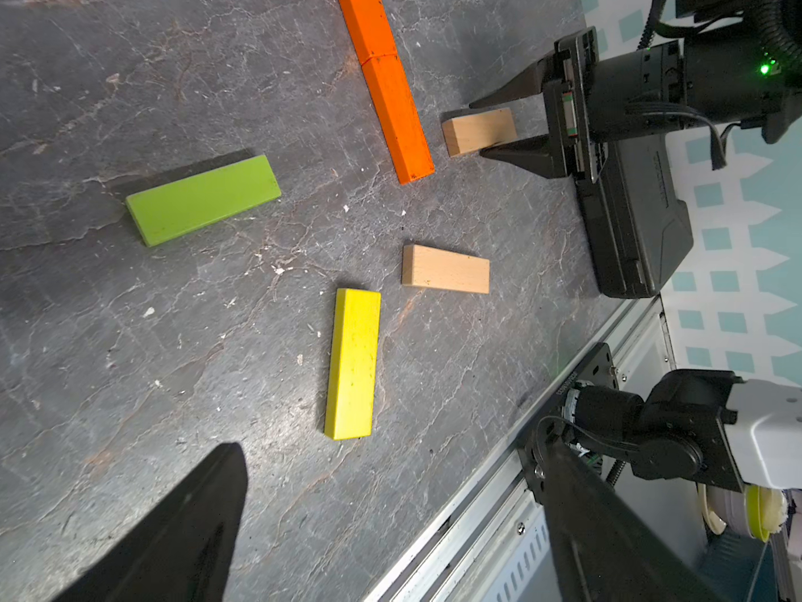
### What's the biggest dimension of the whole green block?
7.4 centimetres

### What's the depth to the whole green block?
20.3 centimetres

